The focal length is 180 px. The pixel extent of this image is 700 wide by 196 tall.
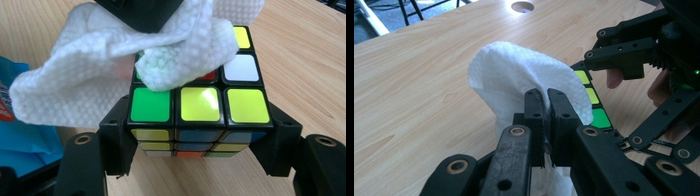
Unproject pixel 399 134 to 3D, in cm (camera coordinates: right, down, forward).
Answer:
(-14.4, 4.1, 19.9)

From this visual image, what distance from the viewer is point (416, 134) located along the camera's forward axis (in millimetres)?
199

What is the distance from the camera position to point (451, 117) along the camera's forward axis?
0.704 feet

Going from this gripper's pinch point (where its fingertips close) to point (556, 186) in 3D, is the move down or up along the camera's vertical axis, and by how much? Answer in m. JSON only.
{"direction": "down", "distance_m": 0.040}

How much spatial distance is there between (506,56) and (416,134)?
0.165 meters

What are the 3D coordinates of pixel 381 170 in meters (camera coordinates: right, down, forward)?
(-0.146, 0.072, 0.176)

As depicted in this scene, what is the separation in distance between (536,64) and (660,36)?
3.54 inches

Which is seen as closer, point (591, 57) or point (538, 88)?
point (538, 88)

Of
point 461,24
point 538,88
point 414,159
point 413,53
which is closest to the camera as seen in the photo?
point 538,88

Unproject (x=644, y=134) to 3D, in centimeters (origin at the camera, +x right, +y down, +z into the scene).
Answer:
(7.2, 2.2, 10.8)

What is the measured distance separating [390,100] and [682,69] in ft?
0.967

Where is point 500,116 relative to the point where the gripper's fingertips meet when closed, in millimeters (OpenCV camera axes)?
(-29, 6, 15)

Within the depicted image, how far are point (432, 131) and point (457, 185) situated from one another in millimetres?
177

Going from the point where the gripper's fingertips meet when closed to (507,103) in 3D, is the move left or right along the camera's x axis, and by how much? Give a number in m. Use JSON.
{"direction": "left", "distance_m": 0.023}

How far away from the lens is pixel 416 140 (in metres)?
0.195

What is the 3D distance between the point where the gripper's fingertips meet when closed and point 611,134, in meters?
0.049

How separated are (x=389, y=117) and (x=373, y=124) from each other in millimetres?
16

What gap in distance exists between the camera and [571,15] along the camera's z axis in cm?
37.3

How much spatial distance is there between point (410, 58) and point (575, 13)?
326 mm

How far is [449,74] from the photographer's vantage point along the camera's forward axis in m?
0.256

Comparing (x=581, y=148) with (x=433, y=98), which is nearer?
(x=581, y=148)

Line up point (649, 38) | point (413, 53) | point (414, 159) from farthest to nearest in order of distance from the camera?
point (413, 53)
point (414, 159)
point (649, 38)

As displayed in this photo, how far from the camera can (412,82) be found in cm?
24.4

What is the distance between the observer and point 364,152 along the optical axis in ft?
0.607

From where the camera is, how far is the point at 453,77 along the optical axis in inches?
9.98

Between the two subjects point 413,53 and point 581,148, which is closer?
point 581,148

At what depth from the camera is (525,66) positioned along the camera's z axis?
3.88 inches
